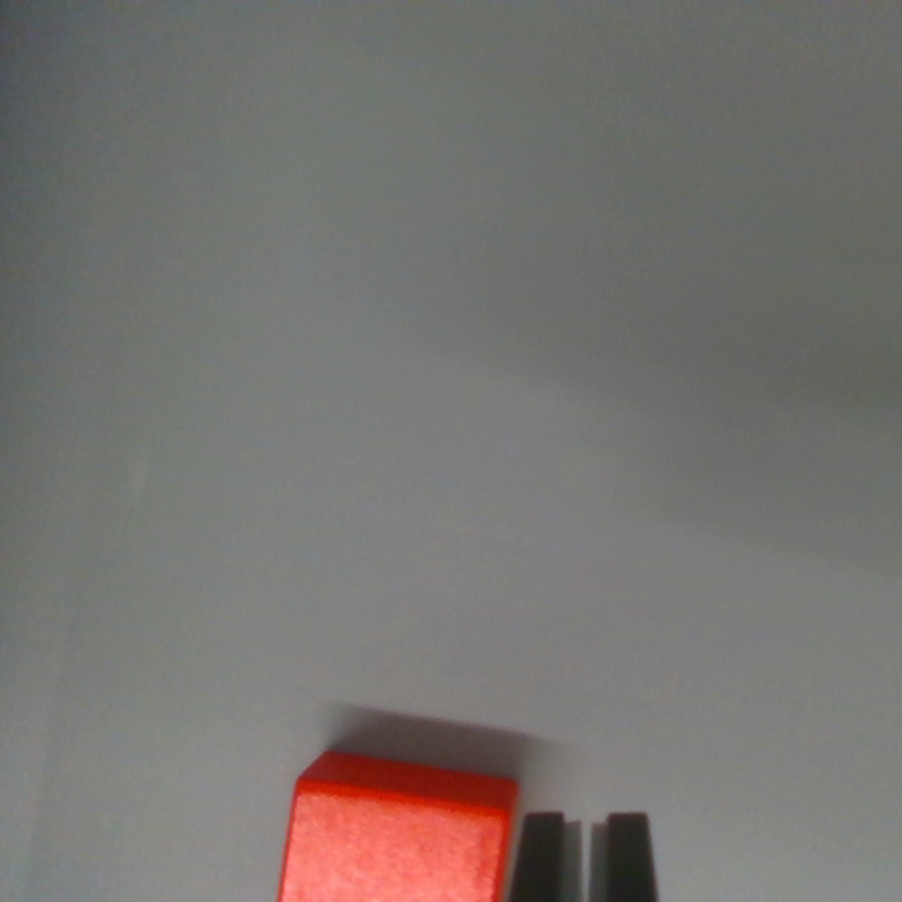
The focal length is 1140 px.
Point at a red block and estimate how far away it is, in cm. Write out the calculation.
Position in the image: (384, 831)
Edge pixels: (289, 823), (505, 856)
Size in the image = √((505 - 289)² + (856 - 823)²) = 219 px
Real size ≈ 4.4 cm
Distance from the camera = focal length × real size / size in the image = 1140 × 4.4 / 219 = 22.9 cm
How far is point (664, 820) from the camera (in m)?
0.253
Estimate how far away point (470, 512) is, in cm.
25.2
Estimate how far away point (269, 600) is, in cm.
25.4
